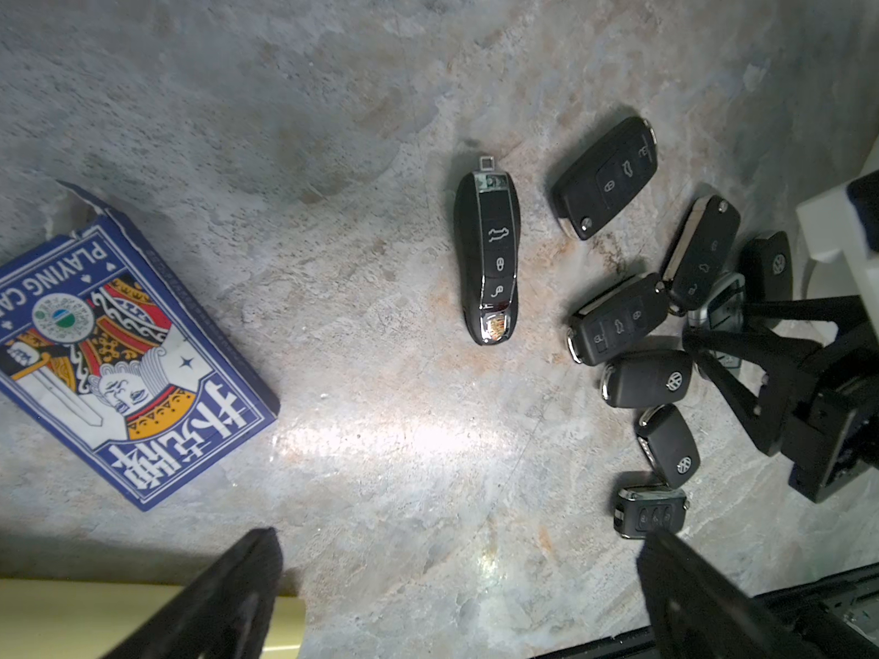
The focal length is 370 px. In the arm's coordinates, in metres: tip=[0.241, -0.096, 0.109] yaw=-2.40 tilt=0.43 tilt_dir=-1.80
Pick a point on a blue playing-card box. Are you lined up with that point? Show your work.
Blue playing-card box: at (100, 353)
Going straight down, the gripper lands at: (386, 395)
Offset right in the image: about -0.100 m
Offset up in the image: about 0.037 m
Image right, in the arm's axes = (cos(yaw), sin(yaw)) = (cos(-2.40), sin(-2.40)) = (-0.737, -0.675)
Image up, in the arm's axes = (-sin(yaw), cos(yaw)) = (0.675, -0.737)
Move = offset right * image right + offset up * image up = -0.100 * (-0.737, -0.675) + 0.037 * (0.675, -0.737) = (0.099, 0.040) m
New position = tip + move = (0.241, -0.096) + (0.099, 0.040) = (0.340, -0.056) m
Distance to move = sqrt(0.099^2 + 0.040^2) = 0.107 m
Lined up (within 0.02 m)? 0.107 >= 0.02, so no
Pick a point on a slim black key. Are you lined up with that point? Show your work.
Slim black key: at (488, 257)
Going straight down, the gripper lands at: (386, 395)
Offset right in the image: about 0.046 m
Offset up in the image: about 0.065 m
Image right, in the arm's axes = (cos(yaw), sin(yaw)) = (cos(-2.40), sin(-2.40)) = (-0.737, -0.675)
Image up, in the arm's axes = (-sin(yaw), cos(yaw)) = (0.675, -0.737)
Move = offset right * image right + offset up * image up = 0.046 * (-0.737, -0.675) + 0.065 * (0.675, -0.737) = (0.010, -0.079) m
New position = tip + move = (0.241, -0.096) + (0.010, -0.079) = (0.251, -0.175) m
Distance to move = sqrt(0.010^2 + (-0.079)^2) = 0.080 m
Lined up (within 0.02 m)? 0.080 >= 0.02, so no
